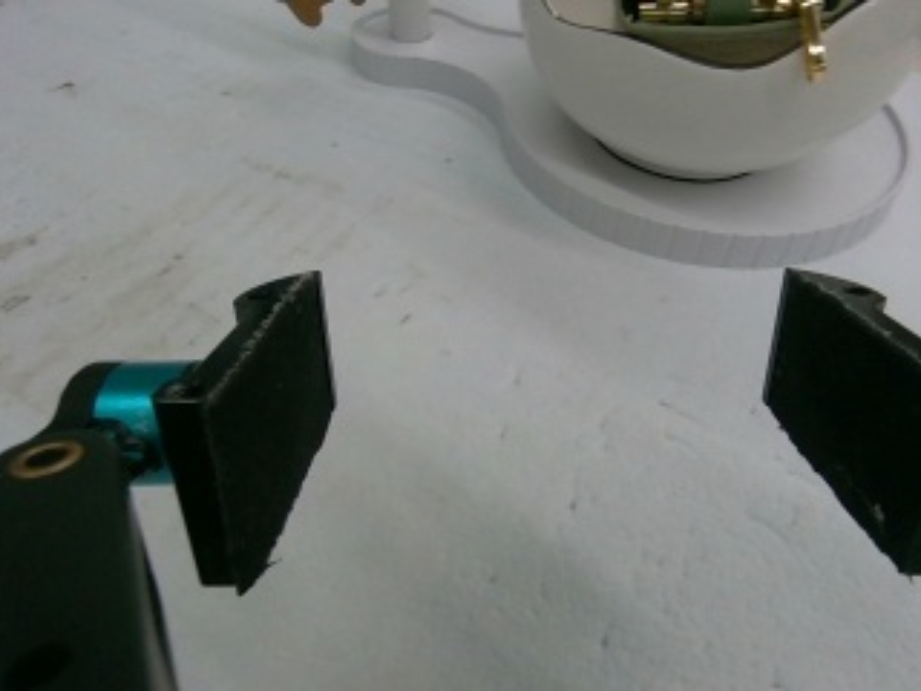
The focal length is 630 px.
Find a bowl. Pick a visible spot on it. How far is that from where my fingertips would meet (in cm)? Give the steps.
Where the fingertips would meet: at (549, 381), depth: about 11.2 cm
Bowl: at (712, 99), depth: about 17.9 cm
Ahead = object depth - fingertip depth = 17.9 - 11.2 = 6.7 cm
Right of the fingertips: about 5.2 cm
Down from the fingertips: about -7.7 cm
Straight-line distance = sqrt(ahead^2 + right^2 + down^2) = sqrt(6.7^2 + 5.2^2 + (-7.7)^2) = 11.5 cm
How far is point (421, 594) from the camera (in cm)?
14.6
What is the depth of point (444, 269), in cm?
21.5
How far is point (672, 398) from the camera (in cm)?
18.4
